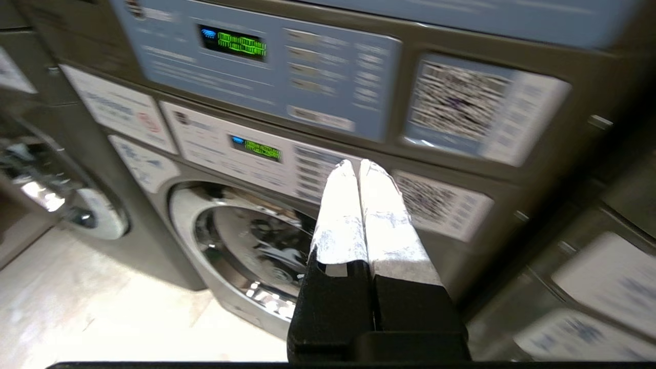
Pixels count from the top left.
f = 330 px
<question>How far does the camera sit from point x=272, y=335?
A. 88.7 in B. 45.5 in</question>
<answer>B</answer>
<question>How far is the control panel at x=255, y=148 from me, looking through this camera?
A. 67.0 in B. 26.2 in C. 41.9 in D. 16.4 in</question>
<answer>D</answer>
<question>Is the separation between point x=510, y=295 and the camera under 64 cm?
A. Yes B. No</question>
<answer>A</answer>
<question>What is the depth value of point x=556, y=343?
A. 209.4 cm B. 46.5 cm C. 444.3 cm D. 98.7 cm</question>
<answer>B</answer>
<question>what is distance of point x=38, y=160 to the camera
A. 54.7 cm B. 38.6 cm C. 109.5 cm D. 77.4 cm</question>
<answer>D</answer>
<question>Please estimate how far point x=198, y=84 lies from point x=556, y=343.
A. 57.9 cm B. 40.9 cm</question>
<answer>A</answer>
